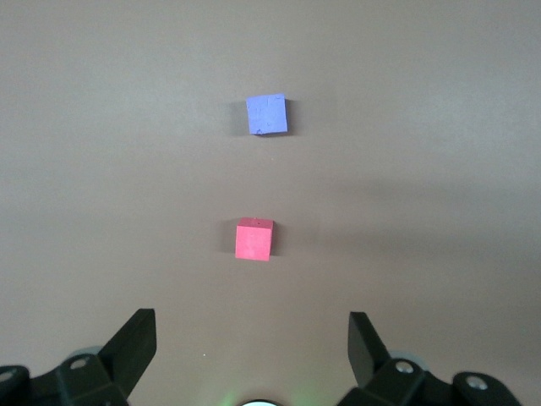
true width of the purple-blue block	5.8 cm.
